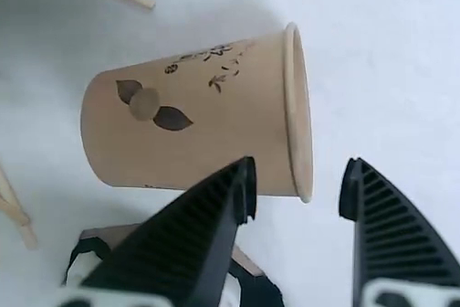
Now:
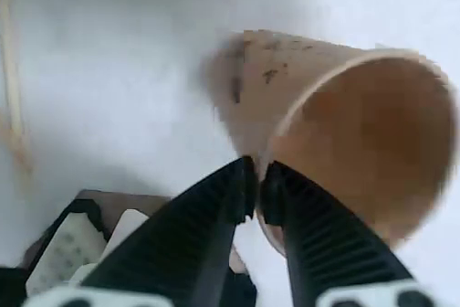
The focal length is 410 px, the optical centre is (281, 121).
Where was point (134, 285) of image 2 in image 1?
on the gripper
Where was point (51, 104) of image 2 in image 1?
[29, 158]
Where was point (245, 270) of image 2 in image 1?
[261, 272]
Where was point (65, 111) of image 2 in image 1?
[43, 162]
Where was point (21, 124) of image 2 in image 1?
[9, 184]
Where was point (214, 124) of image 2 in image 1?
hidden
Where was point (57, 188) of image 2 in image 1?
[60, 234]
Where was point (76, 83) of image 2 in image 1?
[43, 133]
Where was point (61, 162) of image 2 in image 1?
[56, 209]
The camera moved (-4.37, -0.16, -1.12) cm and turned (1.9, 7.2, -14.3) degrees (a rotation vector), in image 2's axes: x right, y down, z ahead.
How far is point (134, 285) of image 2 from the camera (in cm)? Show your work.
In image 1: it moves with the camera, so can't triangulate
Estimated depth ≈ 8.3 cm
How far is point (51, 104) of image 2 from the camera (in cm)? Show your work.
In image 1: (29, 158)
Lens distortion: small
Corrected for the turn = (29, 158) rotated by (-1.9, -7.2, 14.3) degrees = (-52, 99)
Parallax in x = -52 - 51 = -103 px
Pixels from centre = -52 - 281 = -333 px
Depth = (focal length × move right - pixels from centre × move ahead) / parallax = (410 × (-4.37) - (-333) × (-1.12)) / (-103) = (-1791.7 - 372.96) / (-103) = -2164.66 / (-103) = 21.0 cm
